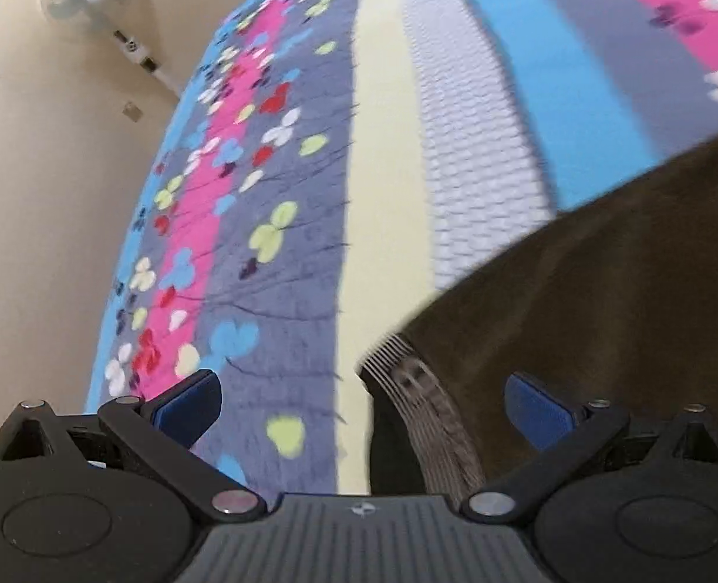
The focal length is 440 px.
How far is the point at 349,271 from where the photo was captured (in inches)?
15.27

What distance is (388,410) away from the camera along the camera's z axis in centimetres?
28.6

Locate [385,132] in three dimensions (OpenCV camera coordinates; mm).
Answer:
(28, -174, 455)

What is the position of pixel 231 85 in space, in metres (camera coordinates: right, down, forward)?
(-0.252, -0.401, 0.764)

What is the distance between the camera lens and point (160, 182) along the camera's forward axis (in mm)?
713

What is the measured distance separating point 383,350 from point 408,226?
0.13m

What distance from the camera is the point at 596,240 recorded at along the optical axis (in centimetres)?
26.5

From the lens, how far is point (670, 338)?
0.21 meters

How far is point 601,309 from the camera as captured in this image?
24.1cm

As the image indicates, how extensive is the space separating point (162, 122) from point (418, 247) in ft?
6.11

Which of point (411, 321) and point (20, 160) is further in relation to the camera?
point (20, 160)

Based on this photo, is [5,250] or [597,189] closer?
[597,189]

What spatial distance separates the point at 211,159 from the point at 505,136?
1.537ft

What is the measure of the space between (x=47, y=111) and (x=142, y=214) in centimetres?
113.9

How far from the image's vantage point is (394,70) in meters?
0.51

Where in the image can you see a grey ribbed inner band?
(426, 417)

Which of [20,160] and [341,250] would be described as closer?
[341,250]

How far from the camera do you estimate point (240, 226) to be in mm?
509
